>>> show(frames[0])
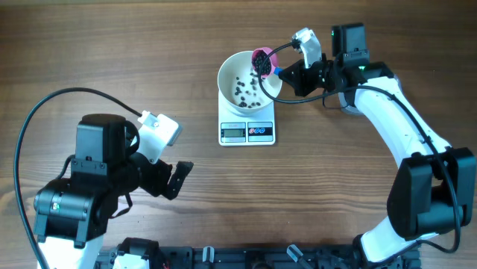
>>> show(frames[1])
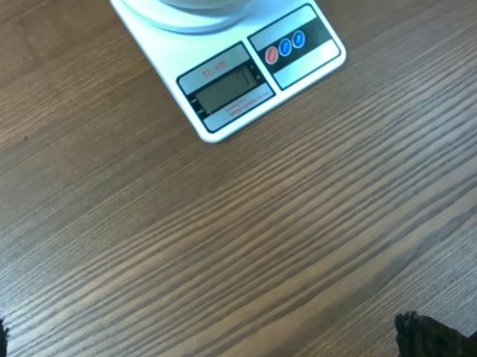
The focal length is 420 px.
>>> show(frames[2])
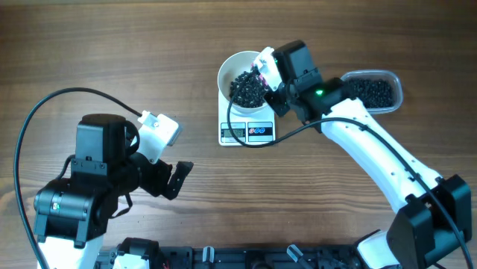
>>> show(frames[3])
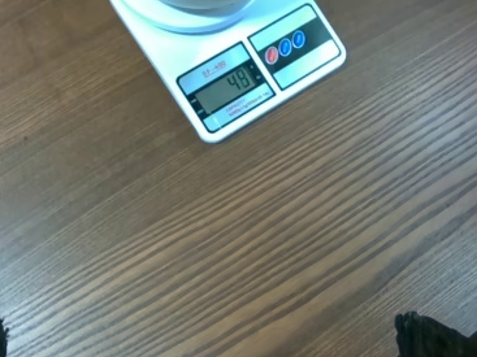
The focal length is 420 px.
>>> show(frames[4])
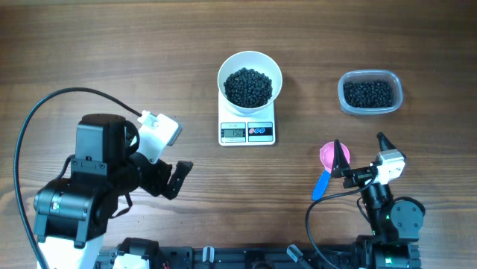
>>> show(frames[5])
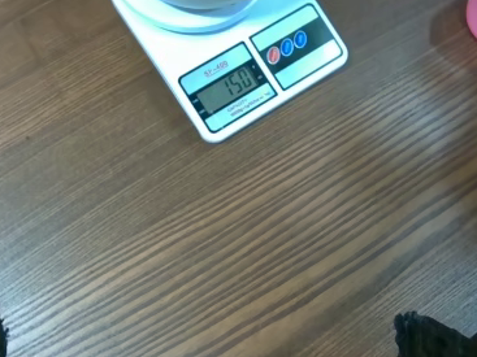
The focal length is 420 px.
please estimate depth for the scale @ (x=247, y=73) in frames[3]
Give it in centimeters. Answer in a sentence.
The scale @ (x=247, y=73) in frames[3] sits about 35.8 centimetres away.
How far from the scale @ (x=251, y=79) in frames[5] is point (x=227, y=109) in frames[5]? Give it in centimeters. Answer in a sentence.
My estimate is 3.4 centimetres.
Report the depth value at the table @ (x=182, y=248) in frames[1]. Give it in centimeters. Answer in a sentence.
The camera is 34.2 centimetres from the table @ (x=182, y=248) in frames[1].
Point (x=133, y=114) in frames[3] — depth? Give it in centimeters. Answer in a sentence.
It's roughly 35.8 centimetres from the lens.
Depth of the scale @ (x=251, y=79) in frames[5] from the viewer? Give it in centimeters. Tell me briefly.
Roughly 35.7 centimetres from the viewpoint.
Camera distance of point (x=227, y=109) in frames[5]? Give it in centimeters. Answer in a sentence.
It's about 35.0 centimetres away.
